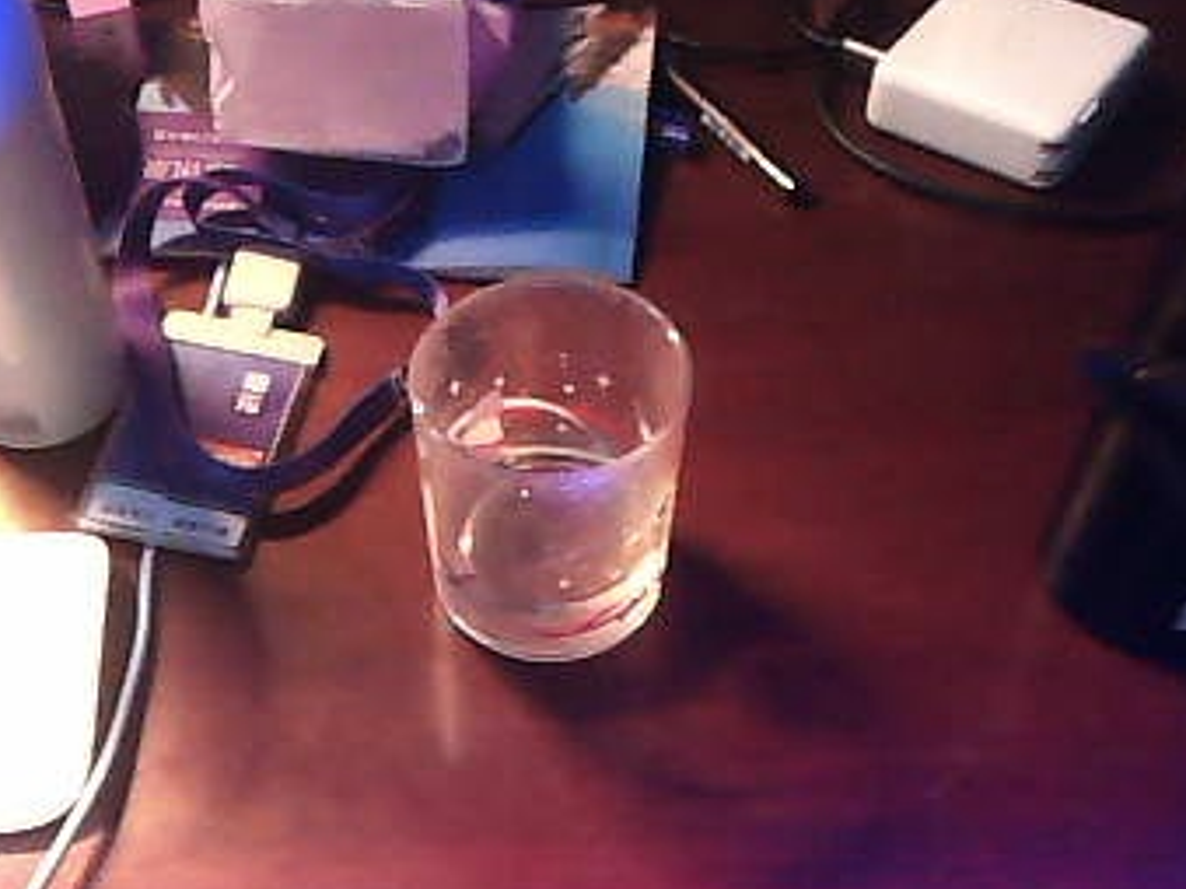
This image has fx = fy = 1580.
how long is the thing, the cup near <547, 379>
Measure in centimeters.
11.5 centimetres
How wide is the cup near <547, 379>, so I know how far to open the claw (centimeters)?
7.2 centimetres
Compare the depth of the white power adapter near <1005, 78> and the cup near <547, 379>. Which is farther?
the white power adapter
